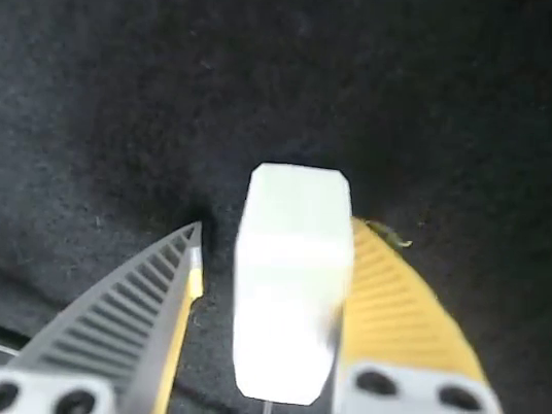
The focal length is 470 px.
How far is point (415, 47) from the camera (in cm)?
10.9
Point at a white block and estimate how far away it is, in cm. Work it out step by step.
Position in the image: (294, 244)
Edge pixels: (235, 277), (346, 291)
Span in pixels = √((346 - 235)² + (291 - 277)²) = 112 px
Actual span ≈ 2.4 cm
Distance = focal length × actual span / span in pixels = 470 × 2.4 / 112 = 10.1 cm
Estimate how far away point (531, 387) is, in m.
0.173
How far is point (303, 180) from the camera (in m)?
0.116
